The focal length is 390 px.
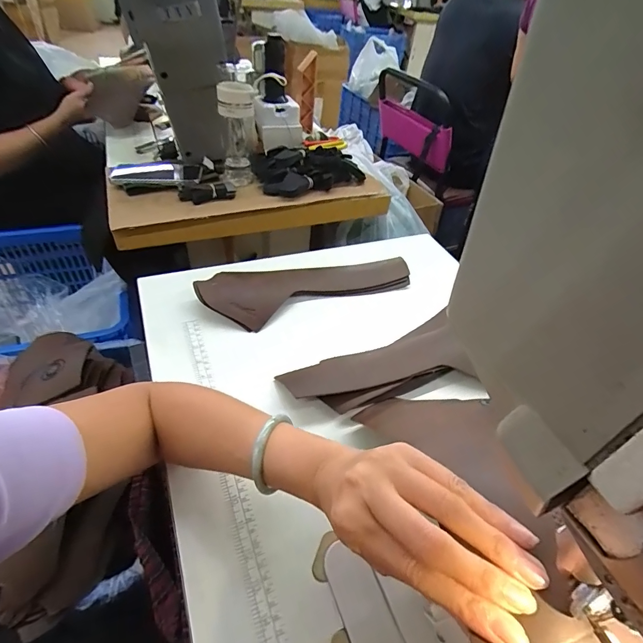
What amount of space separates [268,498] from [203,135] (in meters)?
0.807

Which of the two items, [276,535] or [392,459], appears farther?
[276,535]

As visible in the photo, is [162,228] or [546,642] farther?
[162,228]

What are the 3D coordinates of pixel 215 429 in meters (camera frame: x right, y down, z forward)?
(-0.088, 0.090, 0.325)

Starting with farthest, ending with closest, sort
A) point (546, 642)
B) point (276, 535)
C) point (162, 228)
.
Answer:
point (162, 228) → point (276, 535) → point (546, 642)

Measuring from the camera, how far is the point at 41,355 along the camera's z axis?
2.110 ft

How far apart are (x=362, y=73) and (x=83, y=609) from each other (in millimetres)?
2171

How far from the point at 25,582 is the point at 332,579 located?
11.87 inches

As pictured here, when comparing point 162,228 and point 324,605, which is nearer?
point 324,605

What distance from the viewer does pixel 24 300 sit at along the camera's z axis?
922 millimetres

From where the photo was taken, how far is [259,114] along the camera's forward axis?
0.845m

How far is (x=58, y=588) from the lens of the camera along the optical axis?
1.420 feet

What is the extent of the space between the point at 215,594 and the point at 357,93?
207.0 cm

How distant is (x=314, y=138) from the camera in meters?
0.887

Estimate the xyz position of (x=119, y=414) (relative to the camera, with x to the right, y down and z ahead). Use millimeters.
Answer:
(-174, 80, 335)

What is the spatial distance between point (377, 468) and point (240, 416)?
158 millimetres

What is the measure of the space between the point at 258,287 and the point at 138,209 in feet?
0.952

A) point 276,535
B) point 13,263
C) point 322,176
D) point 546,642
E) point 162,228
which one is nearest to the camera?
point 546,642

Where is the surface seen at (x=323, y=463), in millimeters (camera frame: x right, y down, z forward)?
(2, 97, 266)

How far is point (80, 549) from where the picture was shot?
450 millimetres

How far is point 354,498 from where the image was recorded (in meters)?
0.200

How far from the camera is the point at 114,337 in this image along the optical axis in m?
0.727

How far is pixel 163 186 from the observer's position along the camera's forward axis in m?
0.718
